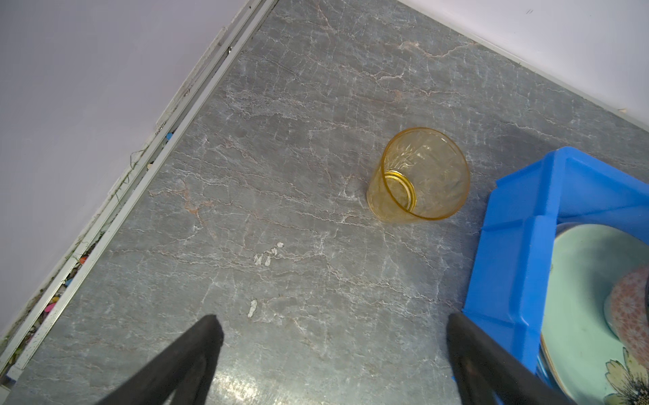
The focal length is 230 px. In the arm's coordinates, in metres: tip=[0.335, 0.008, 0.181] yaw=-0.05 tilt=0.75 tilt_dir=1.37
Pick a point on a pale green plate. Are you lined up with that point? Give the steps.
Pale green plate: at (596, 253)
Where the gripper would land if lowered vertically: (306, 291)
Error right in the picture ≈ 0.333 m
Error up in the picture ≈ 0.034 m
Picture right, in the arm's axes = (cos(yaw), sin(yaw)) = (cos(-0.05), sin(-0.05)) = (0.999, -0.050)
Picture up, in the arm's axes = (-sin(yaw), cos(yaw)) = (0.050, 0.999)
Move = error right · picture right + error up · picture up = 0.333 · (0.999, -0.050) + 0.034 · (0.050, 0.999) = (0.334, 0.017) m
Goal = tip + move = (0.335, 0.008) + (0.334, 0.017) = (0.669, 0.025) m
Distance to move = √(0.334² + 0.017²) = 0.334 m
Lined up (within 0.02 m)? 0.334 ≥ 0.02, so no
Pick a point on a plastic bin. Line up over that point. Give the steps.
Plastic bin: at (501, 286)
Where the gripper would land if lowered vertically: (306, 291)
Error right in the picture ≈ 0.187 m
Error up in the picture ≈ 0.005 m
Picture right, in the arm's axes = (cos(yaw), sin(yaw)) = (cos(-0.05), sin(-0.05)) = (0.999, -0.050)
Picture up, in the arm's axes = (-sin(yaw), cos(yaw)) = (0.050, 0.999)
Move = error right · picture right + error up · picture up = 0.187 · (0.999, -0.050) + 0.005 · (0.050, 0.999) = (0.187, -0.004) m
Goal = tip + move = (0.335, 0.008) + (0.187, -0.004) = (0.522, 0.004) m
Distance to move = √(0.187² + (-0.004)²) = 0.187 m
Lined up already (within 0.02 m)? 0.187 ≥ 0.02, so no
